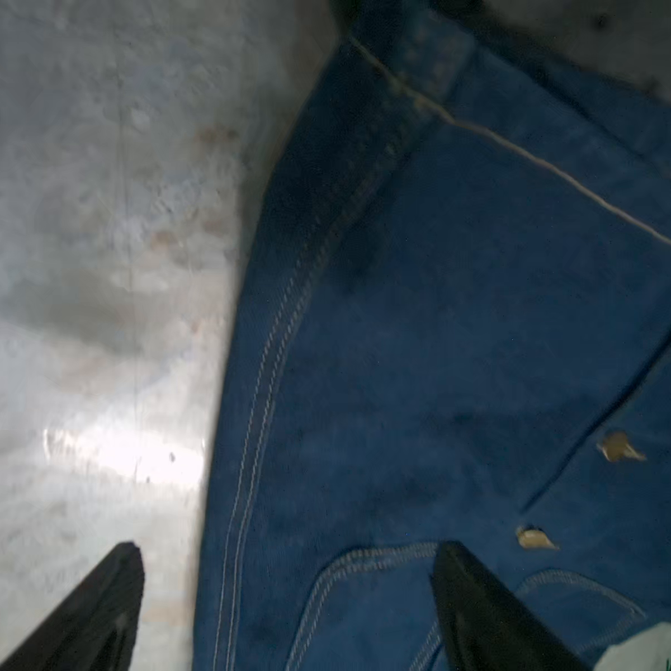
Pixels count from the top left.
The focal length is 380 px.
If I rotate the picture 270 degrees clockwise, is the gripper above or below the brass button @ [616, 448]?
below
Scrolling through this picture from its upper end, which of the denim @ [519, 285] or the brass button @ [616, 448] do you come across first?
the denim
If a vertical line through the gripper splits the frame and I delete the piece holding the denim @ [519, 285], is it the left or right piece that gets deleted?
right
